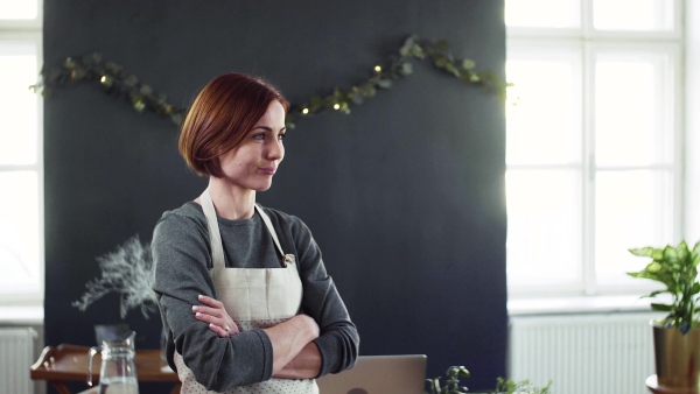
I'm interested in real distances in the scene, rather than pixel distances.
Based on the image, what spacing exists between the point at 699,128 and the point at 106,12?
344 cm

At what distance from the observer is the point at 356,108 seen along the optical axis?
430cm

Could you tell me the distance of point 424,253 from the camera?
4379 mm

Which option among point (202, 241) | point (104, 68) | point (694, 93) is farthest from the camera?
point (694, 93)

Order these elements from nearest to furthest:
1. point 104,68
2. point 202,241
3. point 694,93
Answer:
point 202,241, point 104,68, point 694,93

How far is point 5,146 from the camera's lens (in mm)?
4578

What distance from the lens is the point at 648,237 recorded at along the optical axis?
201 inches

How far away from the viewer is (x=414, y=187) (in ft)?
14.3

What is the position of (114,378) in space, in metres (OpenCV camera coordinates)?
(-0.38, 0.29, 1.30)

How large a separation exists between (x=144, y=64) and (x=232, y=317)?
267 cm

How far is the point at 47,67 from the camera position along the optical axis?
4.10m

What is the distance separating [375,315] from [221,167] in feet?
8.83

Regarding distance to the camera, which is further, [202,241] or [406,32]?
[406,32]

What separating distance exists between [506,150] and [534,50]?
66 centimetres

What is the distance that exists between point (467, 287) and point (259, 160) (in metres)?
2.87

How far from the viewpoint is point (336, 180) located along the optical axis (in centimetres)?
429

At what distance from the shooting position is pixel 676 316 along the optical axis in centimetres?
258

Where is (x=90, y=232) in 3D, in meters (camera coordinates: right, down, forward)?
(-1.32, 0.18, 4.14)

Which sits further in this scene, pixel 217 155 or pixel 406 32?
pixel 406 32

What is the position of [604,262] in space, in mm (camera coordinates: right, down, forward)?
(1587, 410, 5051)

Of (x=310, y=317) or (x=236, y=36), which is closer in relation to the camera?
(x=310, y=317)

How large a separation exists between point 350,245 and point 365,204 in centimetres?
23

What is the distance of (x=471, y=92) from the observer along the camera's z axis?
4.40m
